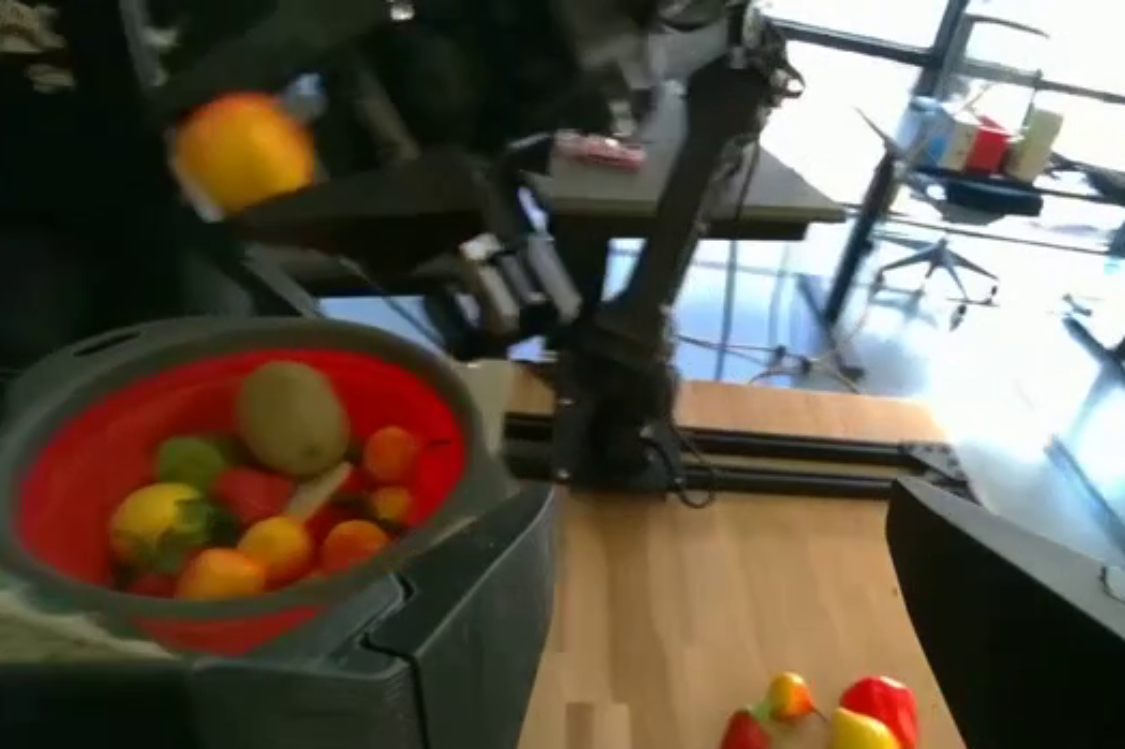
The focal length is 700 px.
<question>Is the breadth of the orange ball smaller than 1 centimetre? Answer in JSON.</question>
<answer>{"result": false}</answer>
<question>Which one is less deep in the scene, the orange ball or the strainer? Answer in JSON.</question>
<answer>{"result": "orange ball"}</answer>
<question>How long would a straight line from the orange ball at pixel (243, 153) to the strainer at pixel (99, 398) be? Report lengths in centimetres. Answer in JSON.</question>
<answer>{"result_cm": 23.5}</answer>
